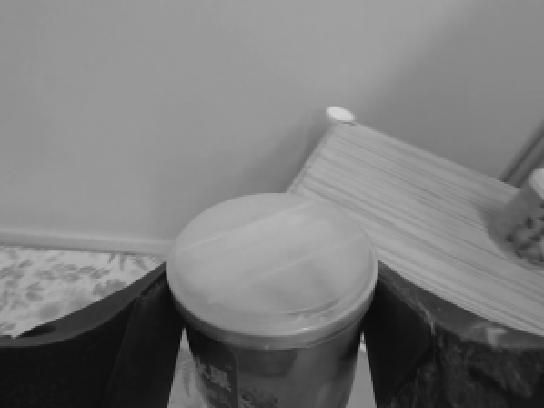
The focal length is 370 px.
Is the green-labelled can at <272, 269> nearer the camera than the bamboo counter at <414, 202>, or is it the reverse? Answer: The green-labelled can.
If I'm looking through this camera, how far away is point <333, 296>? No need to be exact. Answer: 10 centimeters.
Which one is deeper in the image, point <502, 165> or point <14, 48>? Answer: Point <502, 165>.
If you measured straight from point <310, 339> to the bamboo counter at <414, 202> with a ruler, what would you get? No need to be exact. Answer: 31 centimeters.
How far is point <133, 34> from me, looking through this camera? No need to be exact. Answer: 43 centimeters.
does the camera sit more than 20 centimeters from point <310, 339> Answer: No.
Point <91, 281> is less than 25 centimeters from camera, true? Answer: No.
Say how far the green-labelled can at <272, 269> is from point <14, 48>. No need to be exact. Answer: 48 centimeters.
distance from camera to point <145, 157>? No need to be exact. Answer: 54 centimeters.
